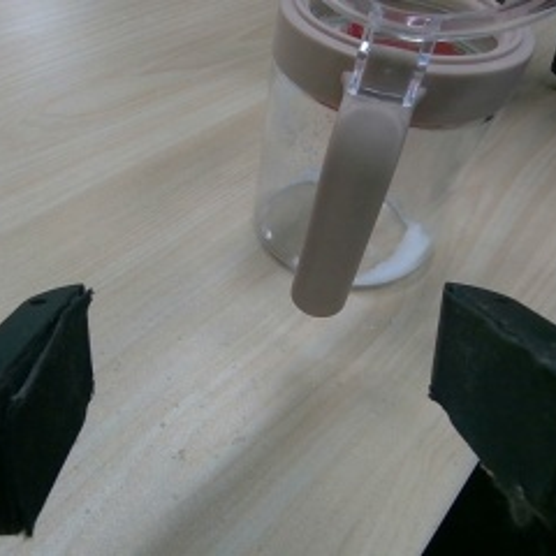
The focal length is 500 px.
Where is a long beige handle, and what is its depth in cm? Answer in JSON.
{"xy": [374, 121], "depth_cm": 12.2}
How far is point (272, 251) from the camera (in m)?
0.207
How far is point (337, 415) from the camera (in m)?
0.165
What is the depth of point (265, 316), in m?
0.190
